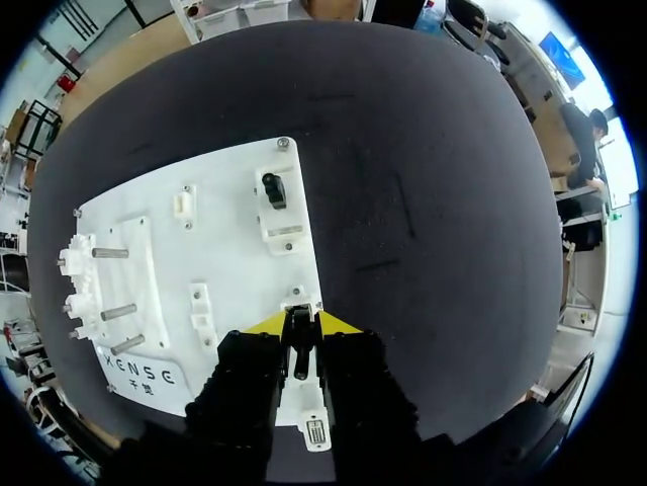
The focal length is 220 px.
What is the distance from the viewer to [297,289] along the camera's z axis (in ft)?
0.495

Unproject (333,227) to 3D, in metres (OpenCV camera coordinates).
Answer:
(0.017, -0.007, 0.165)

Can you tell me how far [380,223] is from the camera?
16.7 centimetres

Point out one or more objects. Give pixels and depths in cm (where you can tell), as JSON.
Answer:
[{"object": "board", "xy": [234, 254], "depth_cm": 15.2}, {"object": "multi-pin socket", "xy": [315, 436]}, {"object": "small black plug", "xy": [298, 345]}]

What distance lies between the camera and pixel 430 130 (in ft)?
0.580

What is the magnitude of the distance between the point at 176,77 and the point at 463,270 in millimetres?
397

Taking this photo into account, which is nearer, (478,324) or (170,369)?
(170,369)

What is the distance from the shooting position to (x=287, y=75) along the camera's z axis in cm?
17.7

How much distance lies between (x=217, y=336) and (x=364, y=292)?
12.3 cm

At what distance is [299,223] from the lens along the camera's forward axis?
0.442ft

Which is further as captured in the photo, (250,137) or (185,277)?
(250,137)

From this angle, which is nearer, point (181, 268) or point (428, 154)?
point (181, 268)

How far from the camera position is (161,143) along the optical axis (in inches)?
6.54

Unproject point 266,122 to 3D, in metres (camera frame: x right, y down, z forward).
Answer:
(-0.041, -0.103, 0.171)

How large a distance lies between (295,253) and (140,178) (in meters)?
0.171

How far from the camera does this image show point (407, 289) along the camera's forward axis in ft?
0.536

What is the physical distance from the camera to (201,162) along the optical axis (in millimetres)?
157

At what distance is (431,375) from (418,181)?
0.627 feet
